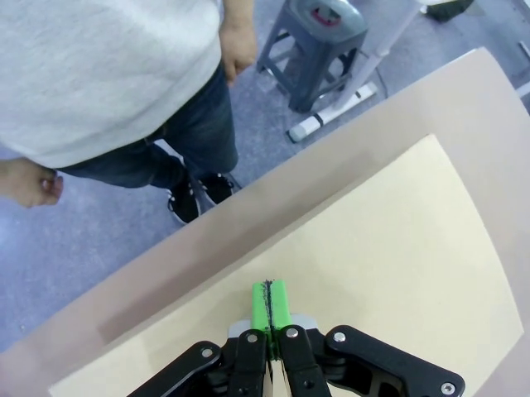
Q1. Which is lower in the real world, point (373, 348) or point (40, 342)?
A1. point (40, 342)

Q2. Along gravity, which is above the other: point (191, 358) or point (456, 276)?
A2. point (191, 358)

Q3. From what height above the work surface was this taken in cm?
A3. 28.7

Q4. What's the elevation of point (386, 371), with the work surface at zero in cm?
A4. 20.7

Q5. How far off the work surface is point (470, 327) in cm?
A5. 12.0

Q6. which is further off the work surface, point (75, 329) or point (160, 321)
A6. point (160, 321)

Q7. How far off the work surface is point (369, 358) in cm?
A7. 20.1

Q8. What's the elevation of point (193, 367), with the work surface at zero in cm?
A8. 19.2

